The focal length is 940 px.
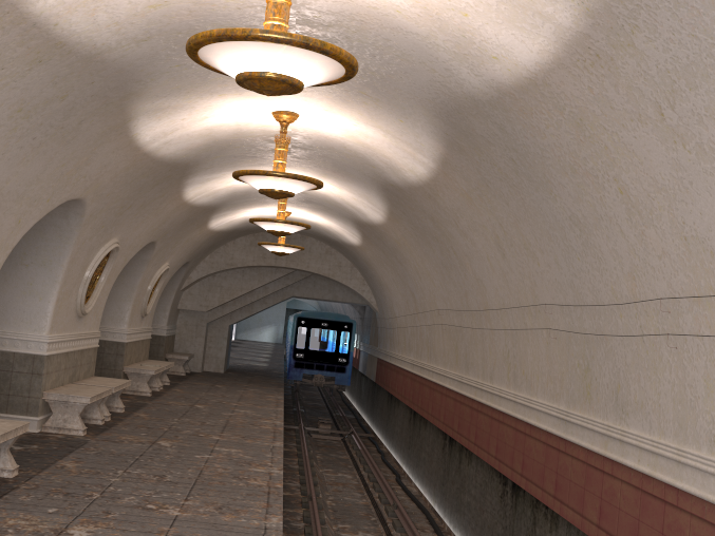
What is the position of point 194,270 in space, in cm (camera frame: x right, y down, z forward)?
(-426, 7, 2435)

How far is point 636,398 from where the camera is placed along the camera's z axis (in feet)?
22.7

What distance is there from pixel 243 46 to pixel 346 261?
1965 cm

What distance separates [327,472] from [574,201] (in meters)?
12.3

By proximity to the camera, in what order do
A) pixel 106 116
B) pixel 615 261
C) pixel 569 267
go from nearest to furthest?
pixel 615 261, pixel 569 267, pixel 106 116

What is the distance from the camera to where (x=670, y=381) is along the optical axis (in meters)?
6.30

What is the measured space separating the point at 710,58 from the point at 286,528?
9.67 metres

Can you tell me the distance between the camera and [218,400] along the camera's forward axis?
1849 centimetres

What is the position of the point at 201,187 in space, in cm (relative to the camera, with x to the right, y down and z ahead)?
(-245, -126, 1455)

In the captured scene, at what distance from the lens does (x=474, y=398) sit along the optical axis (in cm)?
1239

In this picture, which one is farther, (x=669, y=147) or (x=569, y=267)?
(x=569, y=267)

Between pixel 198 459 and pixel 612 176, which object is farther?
pixel 198 459

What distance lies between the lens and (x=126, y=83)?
7963 millimetres

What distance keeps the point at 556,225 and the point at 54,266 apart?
263 inches

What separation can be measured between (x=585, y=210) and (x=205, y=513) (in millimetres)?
4145

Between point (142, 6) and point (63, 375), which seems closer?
point (142, 6)

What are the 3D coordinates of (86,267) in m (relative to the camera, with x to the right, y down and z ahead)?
(-3.73, -0.01, 12.74)

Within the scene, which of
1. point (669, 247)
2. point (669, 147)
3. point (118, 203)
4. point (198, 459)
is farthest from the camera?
point (118, 203)

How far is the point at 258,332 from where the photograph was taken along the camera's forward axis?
203 ft

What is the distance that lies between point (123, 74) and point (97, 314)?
25.1ft

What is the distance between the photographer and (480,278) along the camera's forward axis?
1143cm

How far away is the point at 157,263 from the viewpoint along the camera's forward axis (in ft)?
60.2

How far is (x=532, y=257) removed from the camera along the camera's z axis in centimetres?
889
